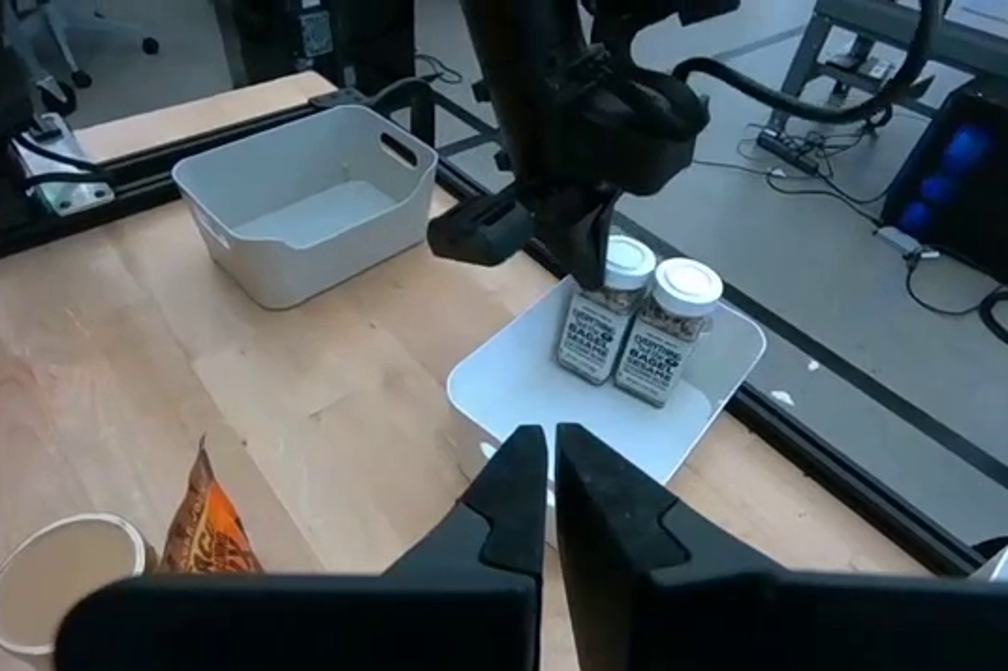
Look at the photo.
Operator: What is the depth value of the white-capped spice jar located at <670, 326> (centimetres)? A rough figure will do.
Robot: 41 centimetres
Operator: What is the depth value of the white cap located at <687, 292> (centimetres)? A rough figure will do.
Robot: 39 centimetres
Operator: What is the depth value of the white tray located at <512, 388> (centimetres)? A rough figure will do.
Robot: 46 centimetres
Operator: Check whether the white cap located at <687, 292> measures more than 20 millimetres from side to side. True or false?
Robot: True
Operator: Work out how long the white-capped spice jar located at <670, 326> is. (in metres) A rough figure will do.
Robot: 0.11 metres
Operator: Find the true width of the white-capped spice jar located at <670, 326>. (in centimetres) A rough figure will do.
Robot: 4 centimetres
